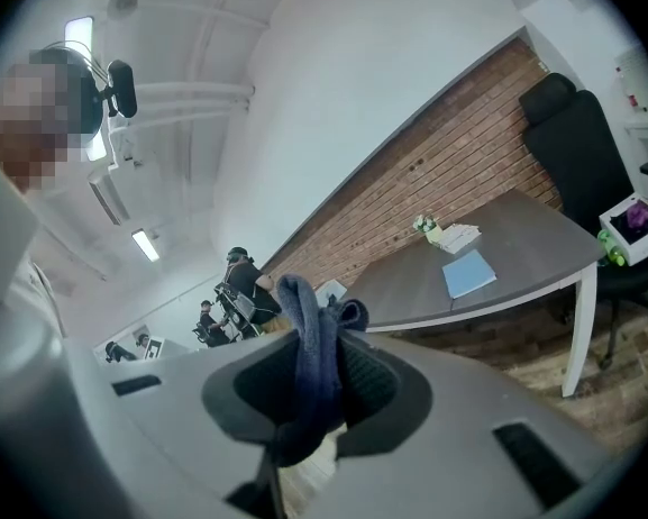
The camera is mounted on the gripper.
Question: What is the depth value of the point at [312, 98], in cm? Leave out the unit.
Answer: 92.4

Question: If I'm looking through this camera, how far away is the dark blue cloth seen at [304, 345], in cm? Leave out the unit.
Answer: 9.2

Question: Tell me the distance from the viewpoint to the point at [326, 108]. Give it in cm. Leave out the unit.
Answer: 92.1

